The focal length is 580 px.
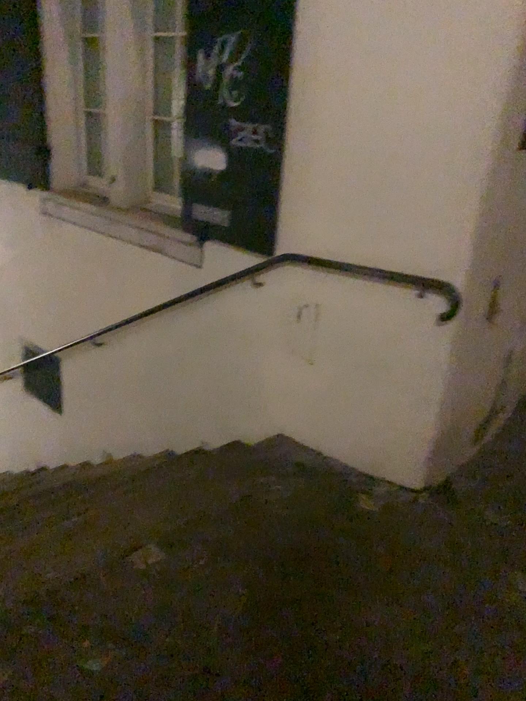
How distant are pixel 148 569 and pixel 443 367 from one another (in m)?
1.26

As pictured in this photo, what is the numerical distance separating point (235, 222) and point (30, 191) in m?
2.02

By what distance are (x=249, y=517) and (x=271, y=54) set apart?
1828mm

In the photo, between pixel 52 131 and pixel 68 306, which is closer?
pixel 52 131

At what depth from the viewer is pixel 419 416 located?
2.28m

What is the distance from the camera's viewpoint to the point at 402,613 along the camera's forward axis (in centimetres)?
174

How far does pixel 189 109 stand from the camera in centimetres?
274

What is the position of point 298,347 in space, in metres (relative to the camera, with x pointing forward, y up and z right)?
(2.65, -0.02, 0.17)

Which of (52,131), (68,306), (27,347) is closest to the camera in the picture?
(52,131)

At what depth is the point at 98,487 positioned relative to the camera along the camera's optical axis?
9.73 feet

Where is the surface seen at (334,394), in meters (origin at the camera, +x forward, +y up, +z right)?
(2.55, -0.23, 0.32)

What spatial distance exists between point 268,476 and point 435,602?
86cm

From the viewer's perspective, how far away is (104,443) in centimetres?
412

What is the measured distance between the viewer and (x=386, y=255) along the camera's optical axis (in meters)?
2.24

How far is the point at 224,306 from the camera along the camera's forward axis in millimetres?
2971

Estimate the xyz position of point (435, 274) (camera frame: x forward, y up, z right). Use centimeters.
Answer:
(211, 25, 63)

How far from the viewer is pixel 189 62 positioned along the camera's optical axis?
2.68 m

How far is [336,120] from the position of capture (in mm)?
2244

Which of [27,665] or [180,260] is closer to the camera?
[27,665]

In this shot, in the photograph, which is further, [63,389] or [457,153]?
[63,389]

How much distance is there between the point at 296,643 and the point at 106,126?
324cm

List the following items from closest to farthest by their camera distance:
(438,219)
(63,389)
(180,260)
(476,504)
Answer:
(438,219), (476,504), (180,260), (63,389)

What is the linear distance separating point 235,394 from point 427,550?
1325mm
